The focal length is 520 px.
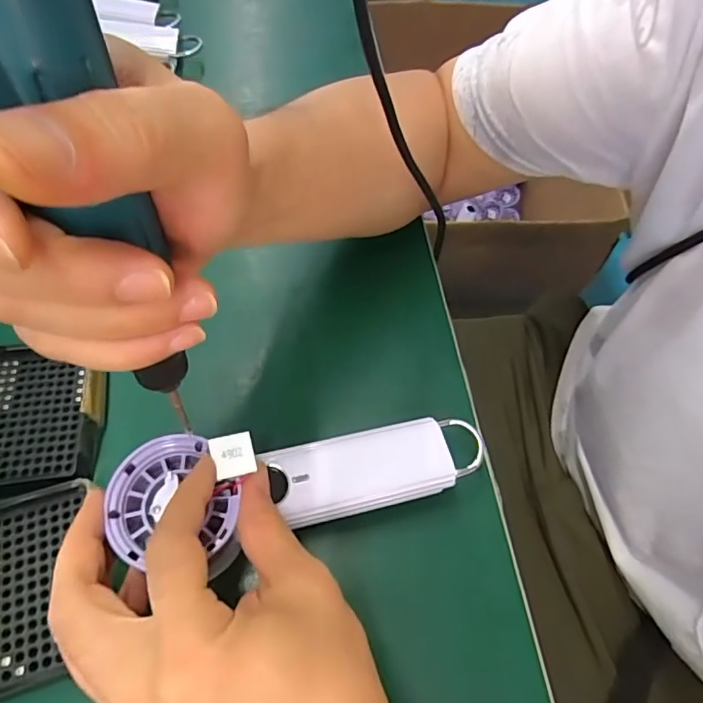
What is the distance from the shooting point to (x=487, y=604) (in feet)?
0.95

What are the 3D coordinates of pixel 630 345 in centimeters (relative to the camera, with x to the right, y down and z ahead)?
(17.6, -0.5, 33.9)

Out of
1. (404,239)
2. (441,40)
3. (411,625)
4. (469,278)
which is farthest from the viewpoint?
(441,40)

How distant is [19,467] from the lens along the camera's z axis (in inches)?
11.55

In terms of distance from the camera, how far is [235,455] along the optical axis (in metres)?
0.25

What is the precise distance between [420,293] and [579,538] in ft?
0.76

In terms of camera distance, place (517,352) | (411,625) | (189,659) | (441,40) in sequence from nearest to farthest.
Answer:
(189,659)
(411,625)
(517,352)
(441,40)

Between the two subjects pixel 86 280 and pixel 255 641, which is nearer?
pixel 86 280

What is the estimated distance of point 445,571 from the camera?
302mm

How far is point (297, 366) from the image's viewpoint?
0.39 m

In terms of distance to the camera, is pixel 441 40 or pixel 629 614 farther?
pixel 441 40

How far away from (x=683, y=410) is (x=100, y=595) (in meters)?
0.32

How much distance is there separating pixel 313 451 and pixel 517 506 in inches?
9.67

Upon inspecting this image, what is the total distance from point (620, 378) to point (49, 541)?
1.170 ft

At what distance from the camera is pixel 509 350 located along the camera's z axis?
0.52 meters

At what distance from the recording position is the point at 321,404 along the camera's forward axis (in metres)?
0.39

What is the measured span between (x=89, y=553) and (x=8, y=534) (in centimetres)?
9.2

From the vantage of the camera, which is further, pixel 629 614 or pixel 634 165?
pixel 629 614

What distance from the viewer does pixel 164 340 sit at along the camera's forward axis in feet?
0.52

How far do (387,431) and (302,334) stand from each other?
0.397 ft

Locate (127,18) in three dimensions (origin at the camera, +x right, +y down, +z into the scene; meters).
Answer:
(-0.227, -0.337, 0.493)

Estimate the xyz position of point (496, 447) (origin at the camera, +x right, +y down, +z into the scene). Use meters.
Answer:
(0.127, 0.082, 0.472)

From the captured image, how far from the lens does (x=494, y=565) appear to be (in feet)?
0.99
